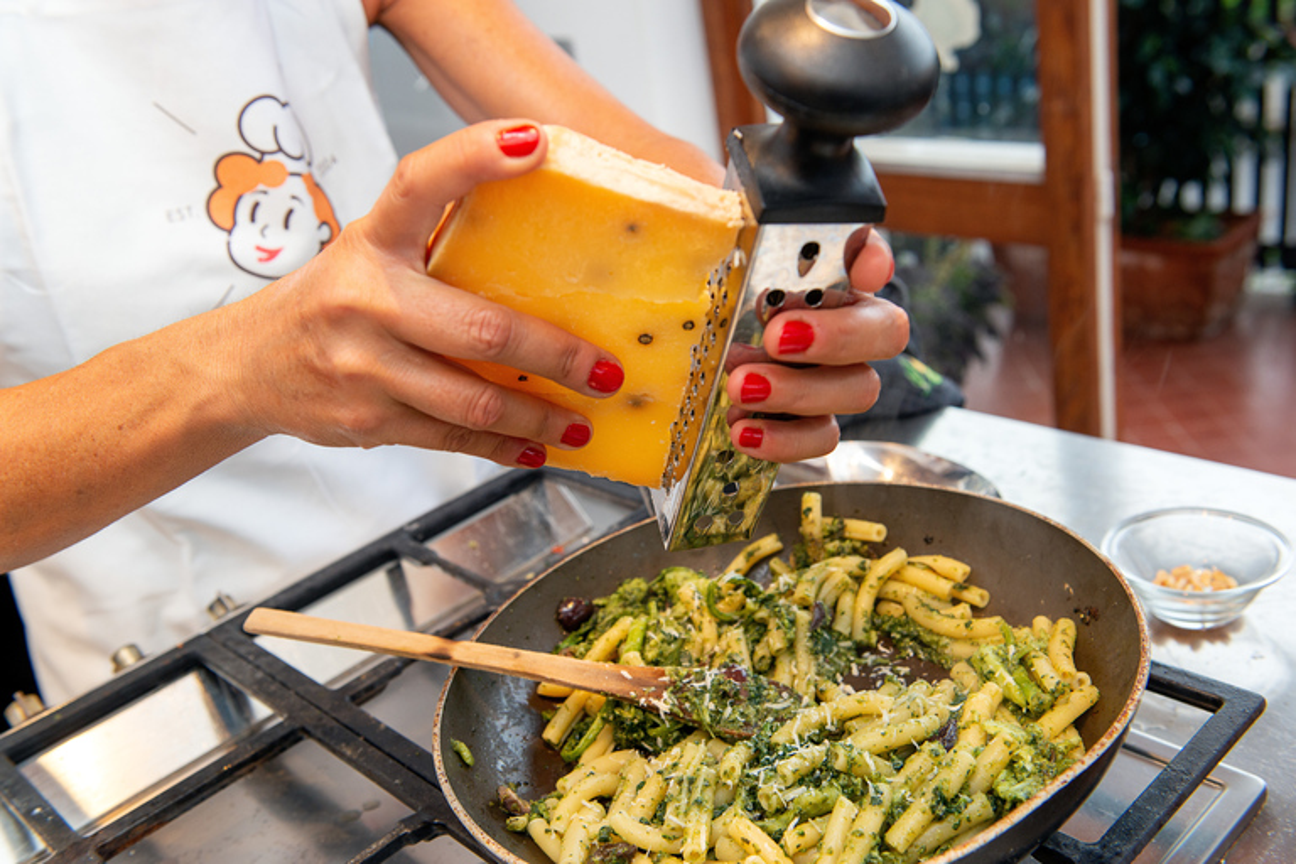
If I drew a straight line from the wooden spoon located at [532, 664] to the block of yellow cheese located at [599, 282], how long would it be? (Unit: metres) Leave out the unit. 0.201
I'd like to know the distance between the glass bowl located at [1197, 550] and the terracotta pot located at [1185, 282]. (Unit: metres) Leave out the unit. 1.424
I want to know how far the spot at pixel [93, 24] is from the camera. (Unit: metres) Leave out the unit. 0.822
which one is more distant the glass bowl or the block of yellow cheese glass bowl
whats closer to the camera the terracotta pot or the wooden spoon wooden spoon
What is the depth value of the spot at pixel [503, 66]? (Unit: metres) Leave out the unit. 0.919
Straight-line distance, the spot at pixel [34, 535] to the spot at pixel [93, 24]? (Unit: metres) Leave out the unit. 0.313
